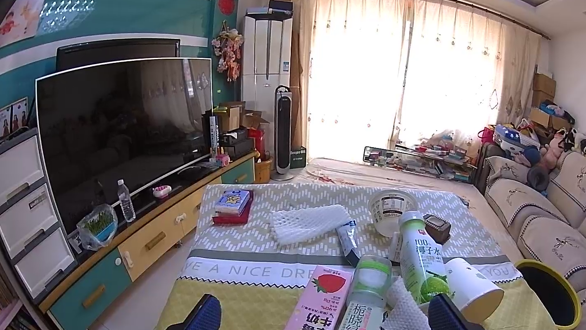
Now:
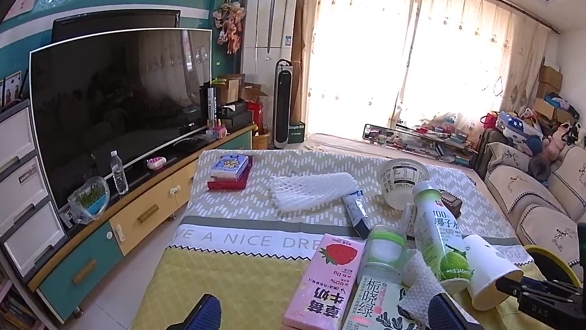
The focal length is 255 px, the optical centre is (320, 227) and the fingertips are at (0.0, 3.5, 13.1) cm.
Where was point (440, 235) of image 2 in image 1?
[422, 262]
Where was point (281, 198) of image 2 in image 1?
[279, 232]
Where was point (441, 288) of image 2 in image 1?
[419, 311]
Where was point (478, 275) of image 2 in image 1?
[459, 296]
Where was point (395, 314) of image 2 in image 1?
out of view
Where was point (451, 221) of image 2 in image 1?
[432, 248]
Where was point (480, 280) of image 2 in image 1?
[460, 300]
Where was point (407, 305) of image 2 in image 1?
[388, 326]
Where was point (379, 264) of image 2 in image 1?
[365, 291]
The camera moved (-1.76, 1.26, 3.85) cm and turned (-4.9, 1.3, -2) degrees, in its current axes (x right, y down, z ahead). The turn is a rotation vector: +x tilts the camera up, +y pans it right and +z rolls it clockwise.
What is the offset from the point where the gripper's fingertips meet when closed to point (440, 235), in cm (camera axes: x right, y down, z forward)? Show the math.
Same point in image 1: (422, 262)
Lens distortion: too large to triangulate
Depth by eye ≈ 26.4 cm
Right of the camera ≈ 13.5 cm
Down from the camera ≈ 0.9 cm
Offset = (right, down, depth) − fingertips = (13.5, 0.9, 26.4) − (0.0, 3.5, 13.1) = (13.5, -2.6, 13.3) cm
Between the fingers? no
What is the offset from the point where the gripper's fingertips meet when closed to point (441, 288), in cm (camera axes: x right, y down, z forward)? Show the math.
Same point in image 1: (419, 311)
Lens distortion: too large to triangulate
Depth by eye ≈ 21.3 cm
Right of the camera ≈ 11.2 cm
Down from the camera ≈ 5.7 cm
Offset = (right, down, depth) − fingertips = (11.2, 5.7, 21.3) − (0.0, 3.5, 13.1) = (11.2, 2.2, 8.2) cm
Between the fingers? no
